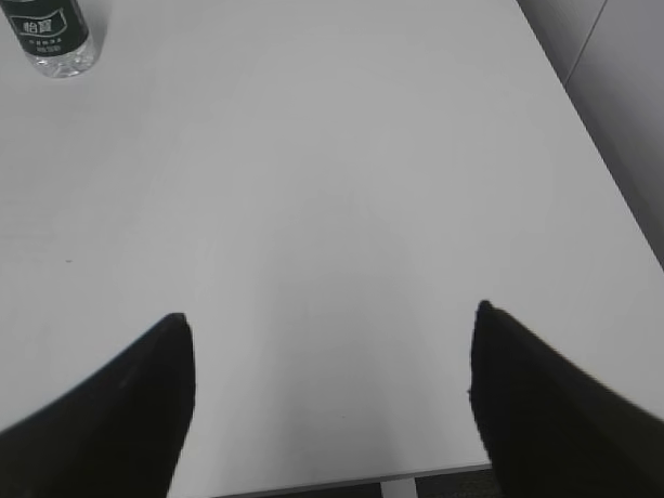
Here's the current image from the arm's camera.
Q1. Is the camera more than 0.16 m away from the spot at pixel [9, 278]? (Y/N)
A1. Y

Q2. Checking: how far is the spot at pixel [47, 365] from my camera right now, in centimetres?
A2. 34.4 cm

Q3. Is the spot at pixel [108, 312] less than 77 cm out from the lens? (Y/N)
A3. Y

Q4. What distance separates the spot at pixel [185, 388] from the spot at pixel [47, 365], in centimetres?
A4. 27.8 cm

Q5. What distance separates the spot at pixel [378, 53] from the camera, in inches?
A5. 21.1 in

